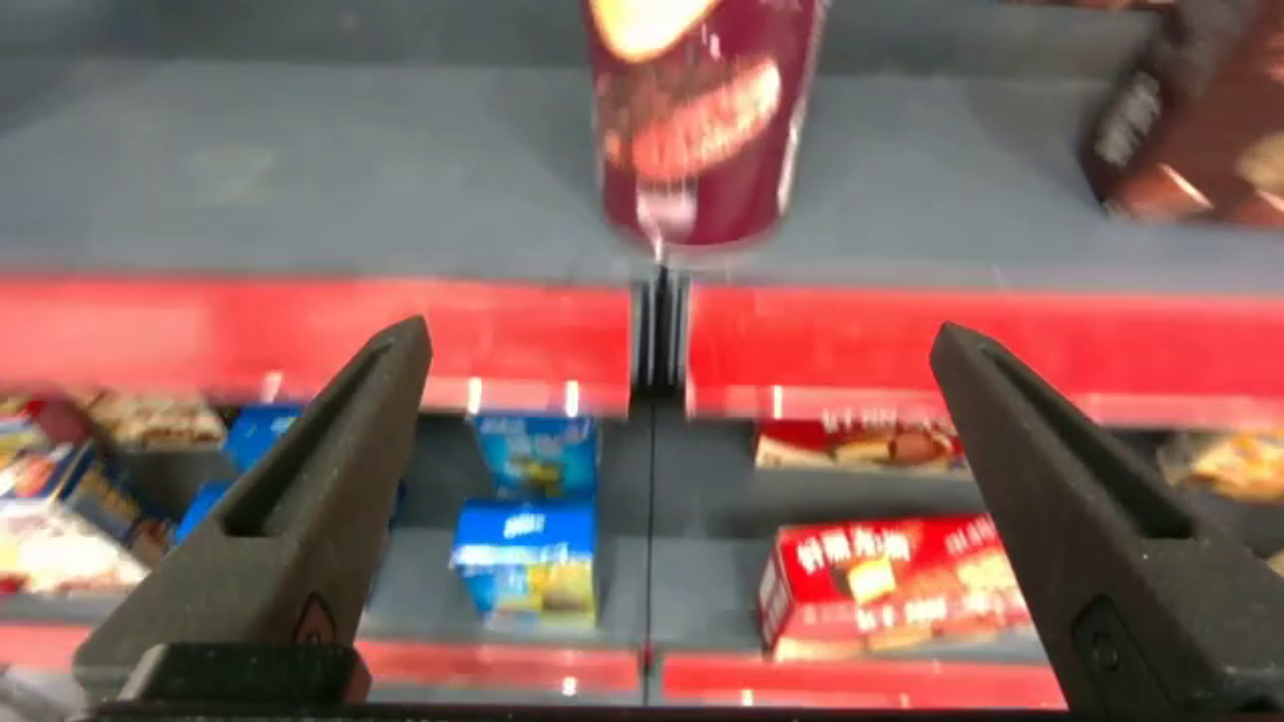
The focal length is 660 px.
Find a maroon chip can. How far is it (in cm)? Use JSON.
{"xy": [703, 61], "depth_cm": 17.0}
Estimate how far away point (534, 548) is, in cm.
44.7
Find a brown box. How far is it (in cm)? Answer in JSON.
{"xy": [1184, 143], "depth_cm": 20.7}
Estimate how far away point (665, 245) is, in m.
0.216
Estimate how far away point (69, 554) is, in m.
0.487
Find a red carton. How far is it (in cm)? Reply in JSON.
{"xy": [875, 584], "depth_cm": 44.6}
